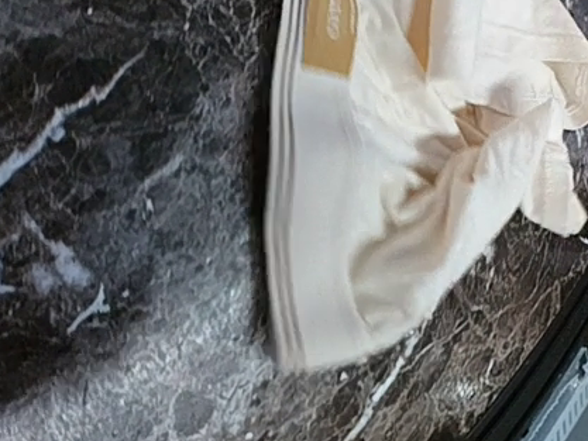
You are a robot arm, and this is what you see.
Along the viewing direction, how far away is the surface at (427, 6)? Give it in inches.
7.3 inches
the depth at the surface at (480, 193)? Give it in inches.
6.9 inches
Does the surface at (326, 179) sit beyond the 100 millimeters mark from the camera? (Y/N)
Y
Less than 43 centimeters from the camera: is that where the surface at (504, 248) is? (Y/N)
Y
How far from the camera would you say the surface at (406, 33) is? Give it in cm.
18.8 centimeters
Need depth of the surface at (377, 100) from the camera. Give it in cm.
18.3 centimeters
